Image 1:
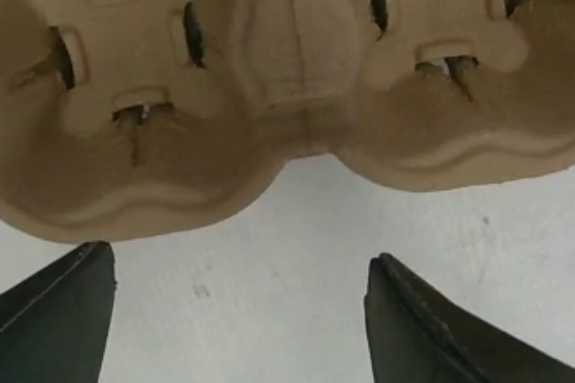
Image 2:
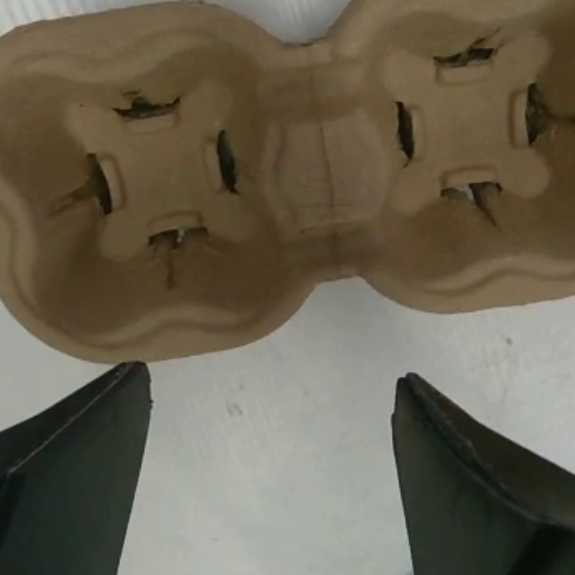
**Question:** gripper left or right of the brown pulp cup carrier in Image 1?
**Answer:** Right.

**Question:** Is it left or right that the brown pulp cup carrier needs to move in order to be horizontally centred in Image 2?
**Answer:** Right.

